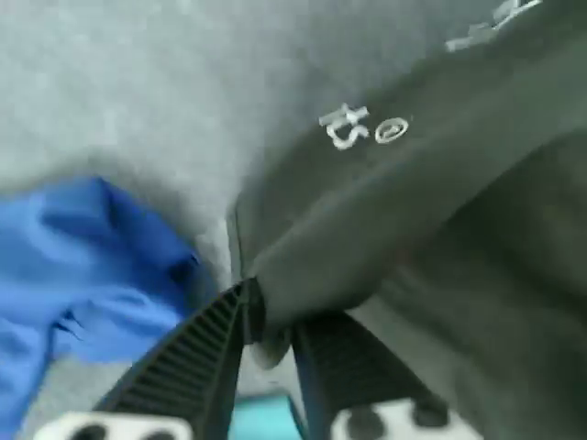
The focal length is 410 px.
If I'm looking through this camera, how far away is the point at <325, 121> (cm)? The point at <325, 121> sits about 19.6 centimetres away.
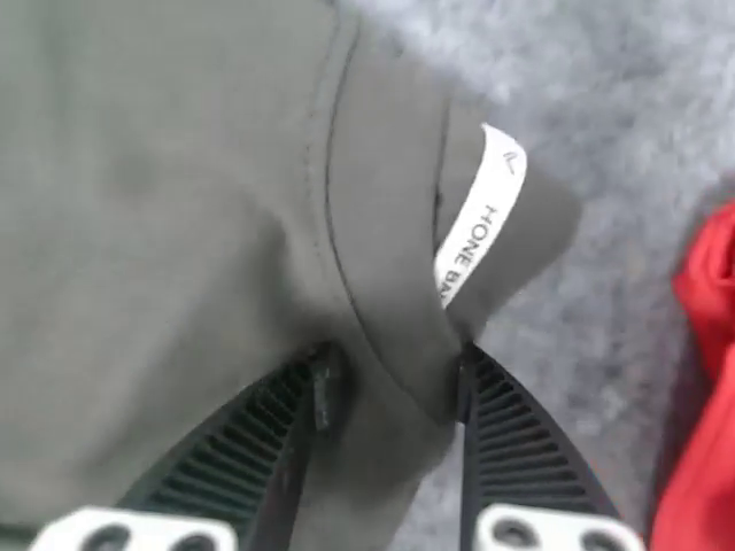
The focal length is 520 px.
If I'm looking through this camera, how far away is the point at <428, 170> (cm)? The point at <428, 170> sits about 11.8 centimetres away.
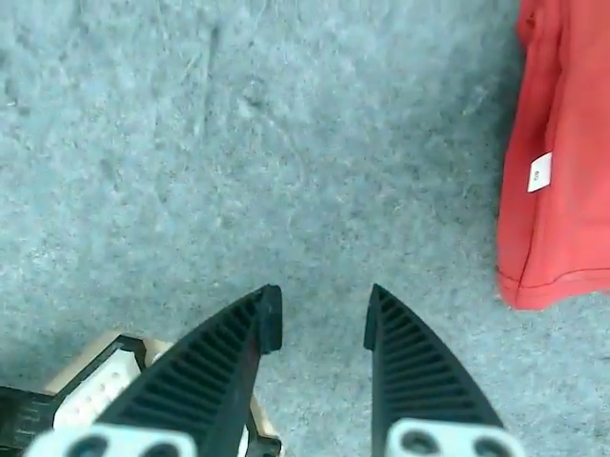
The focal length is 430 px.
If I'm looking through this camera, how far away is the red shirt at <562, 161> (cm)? The red shirt at <562, 161> sits about 20.0 centimetres away.
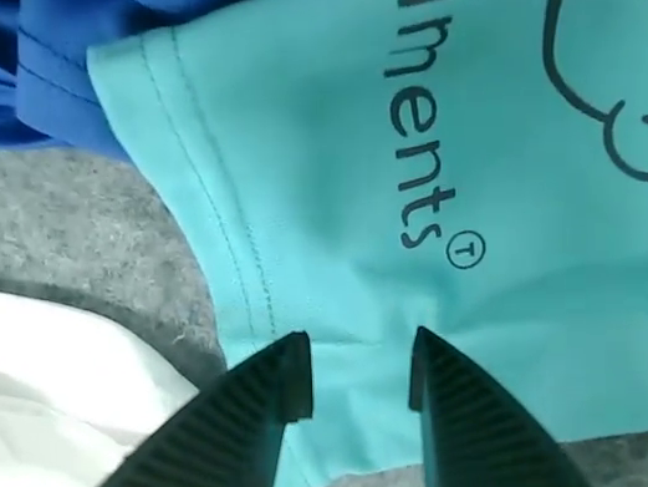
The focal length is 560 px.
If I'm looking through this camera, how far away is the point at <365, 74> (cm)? The point at <365, 74> sits about 13.9 centimetres away.
